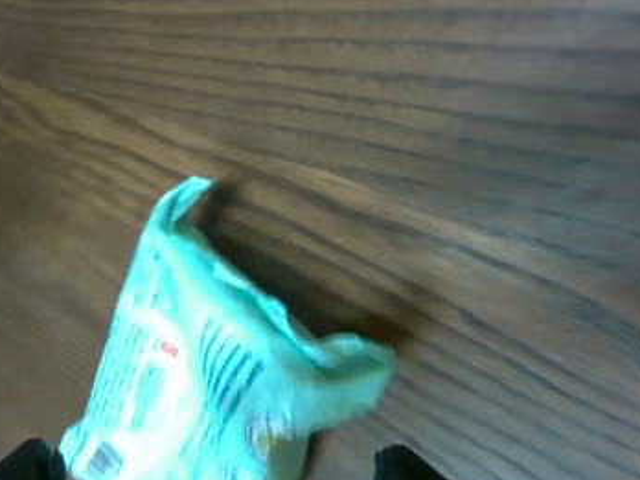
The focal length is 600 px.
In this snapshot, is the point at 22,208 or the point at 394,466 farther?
the point at 22,208

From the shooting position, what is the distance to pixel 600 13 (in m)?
0.129

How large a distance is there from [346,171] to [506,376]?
0.203 feet

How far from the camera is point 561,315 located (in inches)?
5.37

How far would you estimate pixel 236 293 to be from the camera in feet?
0.450

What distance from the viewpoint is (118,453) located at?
175mm

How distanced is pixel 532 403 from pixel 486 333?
0.018 metres

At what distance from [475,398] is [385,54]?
0.280 feet

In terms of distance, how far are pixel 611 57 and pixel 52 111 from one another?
177 mm

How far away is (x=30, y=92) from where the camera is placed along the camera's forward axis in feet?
0.706

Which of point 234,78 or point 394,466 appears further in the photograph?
point 234,78

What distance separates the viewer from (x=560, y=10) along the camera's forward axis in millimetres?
133

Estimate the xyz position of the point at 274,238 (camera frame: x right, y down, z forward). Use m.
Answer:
(-0.013, 0.000, 0.169)

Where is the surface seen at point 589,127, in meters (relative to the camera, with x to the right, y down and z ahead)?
(0.054, -0.023, 0.132)

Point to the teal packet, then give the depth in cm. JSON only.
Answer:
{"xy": [210, 396], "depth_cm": 14.2}

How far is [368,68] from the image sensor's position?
15.2 centimetres

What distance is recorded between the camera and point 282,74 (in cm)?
16.4

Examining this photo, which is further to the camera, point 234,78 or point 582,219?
point 234,78
